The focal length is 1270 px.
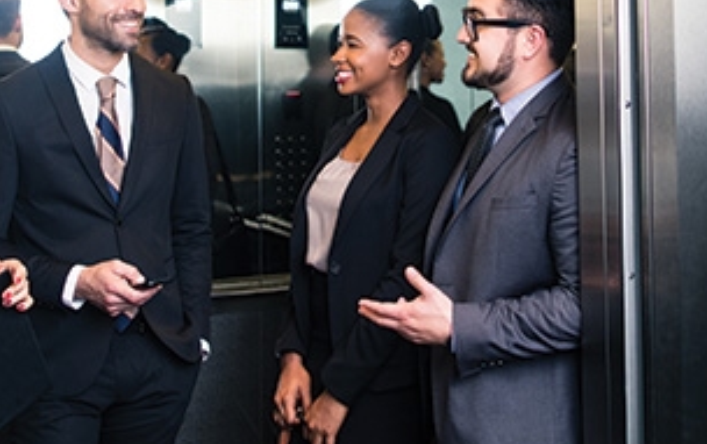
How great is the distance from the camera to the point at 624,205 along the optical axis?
2.28 m

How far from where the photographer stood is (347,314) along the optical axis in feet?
10.7

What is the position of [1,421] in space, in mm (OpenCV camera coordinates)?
(-680, 387, 2432)

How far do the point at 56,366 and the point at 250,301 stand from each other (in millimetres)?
1248

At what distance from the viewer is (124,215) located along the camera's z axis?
121 inches

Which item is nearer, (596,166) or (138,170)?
(596,166)

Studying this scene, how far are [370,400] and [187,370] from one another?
1.52 ft

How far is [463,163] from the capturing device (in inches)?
112

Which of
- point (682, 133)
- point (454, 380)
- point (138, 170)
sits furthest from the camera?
point (138, 170)

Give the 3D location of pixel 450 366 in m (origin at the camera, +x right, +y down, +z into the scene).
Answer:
(0.20, 0.29, 2.64)

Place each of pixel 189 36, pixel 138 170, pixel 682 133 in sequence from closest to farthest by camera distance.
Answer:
pixel 682 133 < pixel 138 170 < pixel 189 36

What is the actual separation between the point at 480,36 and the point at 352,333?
2.68 ft

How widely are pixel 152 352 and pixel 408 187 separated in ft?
2.49

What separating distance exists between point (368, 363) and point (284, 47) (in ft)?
8.81

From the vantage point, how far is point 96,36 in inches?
127

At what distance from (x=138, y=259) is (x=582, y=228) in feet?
3.84

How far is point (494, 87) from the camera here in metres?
2.80

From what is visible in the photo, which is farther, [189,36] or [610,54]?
[189,36]

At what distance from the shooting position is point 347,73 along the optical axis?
348cm

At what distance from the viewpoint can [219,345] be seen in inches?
162

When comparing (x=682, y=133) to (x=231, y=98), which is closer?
(x=682, y=133)

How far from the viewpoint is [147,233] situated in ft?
10.3

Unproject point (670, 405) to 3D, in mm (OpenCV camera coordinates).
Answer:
(550, 317, 2272)
